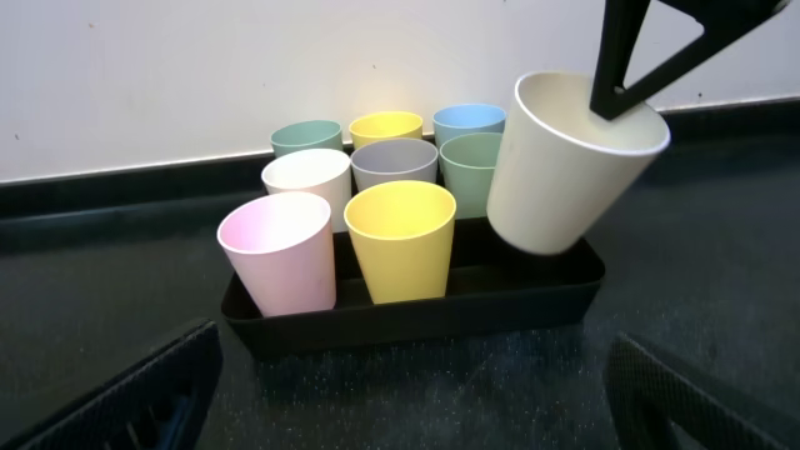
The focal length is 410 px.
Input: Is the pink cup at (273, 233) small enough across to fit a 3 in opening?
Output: yes
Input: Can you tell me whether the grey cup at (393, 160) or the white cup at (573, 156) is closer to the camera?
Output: the white cup
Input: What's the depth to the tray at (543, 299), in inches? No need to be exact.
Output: 10 in
